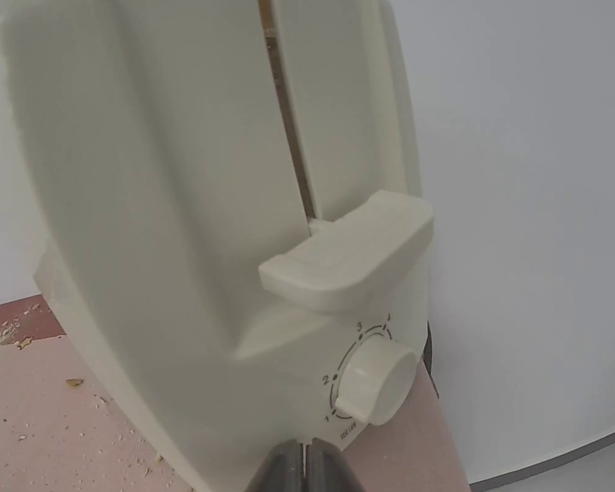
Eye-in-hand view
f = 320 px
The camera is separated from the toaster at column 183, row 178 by 5.7 cm.
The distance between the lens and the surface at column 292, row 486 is 6.4 cm.
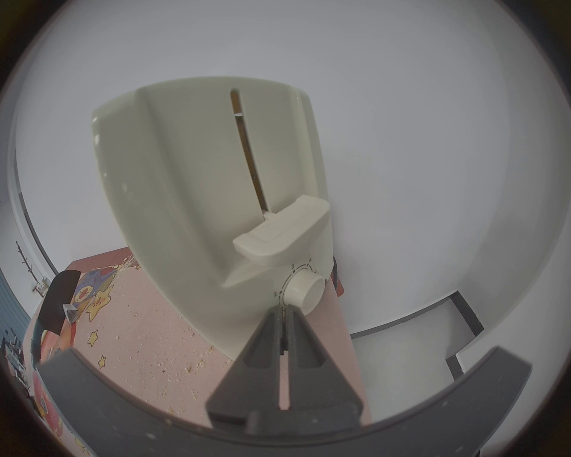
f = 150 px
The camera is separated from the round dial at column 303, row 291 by 8.6 cm.
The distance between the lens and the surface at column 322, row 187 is 10.1 cm.
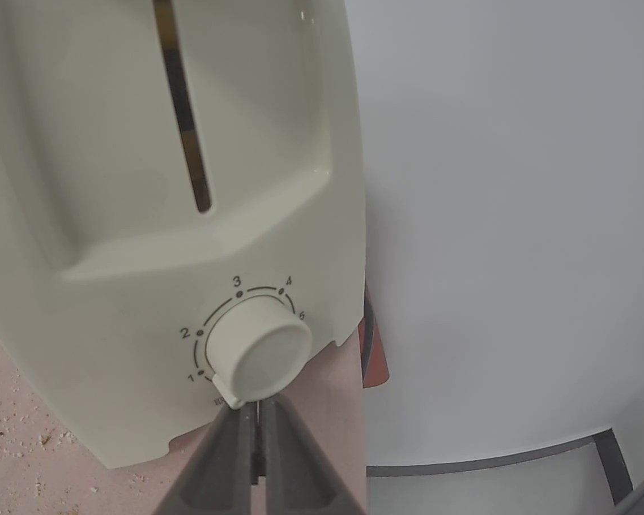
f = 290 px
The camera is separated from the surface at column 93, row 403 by 6.0 cm.
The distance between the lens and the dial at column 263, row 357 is 7.4 cm.
